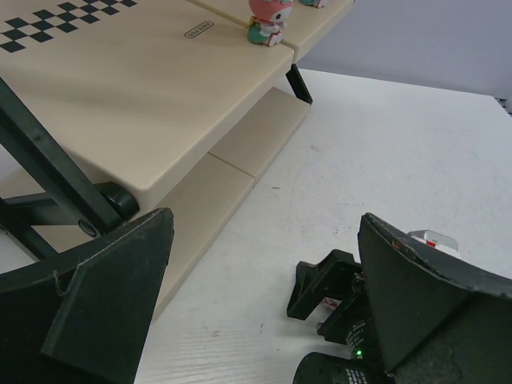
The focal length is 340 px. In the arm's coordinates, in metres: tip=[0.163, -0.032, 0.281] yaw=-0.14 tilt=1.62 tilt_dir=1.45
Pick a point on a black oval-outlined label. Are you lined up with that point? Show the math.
Black oval-outlined label: at (206, 23)
Spot straight below the gripper: (203, 369)
Offset right in the picture ~ -0.061 m
Offset up in the picture ~ 0.255 m
Picture right, in the arm's axes = (cos(yaw), sin(yaw)) = (cos(-0.14), sin(-0.14)) = (0.990, -0.140)
Picture up, in the arm's axes = (-sin(yaw), cos(yaw)) = (0.140, 0.990)
Move = offset right * picture right + offset up * picture up = -0.061 * (0.990, -0.140) + 0.255 * (0.140, 0.990) = (-0.025, 0.261) m
Target = tip + move = (0.163, -0.032) + (-0.025, 0.261) = (0.138, 0.229) m
Length of the move = sqrt((-0.025)**2 + 0.261**2) = 0.262 m
Lined up (within 0.02 m)? 0.262 >= 0.02, so no
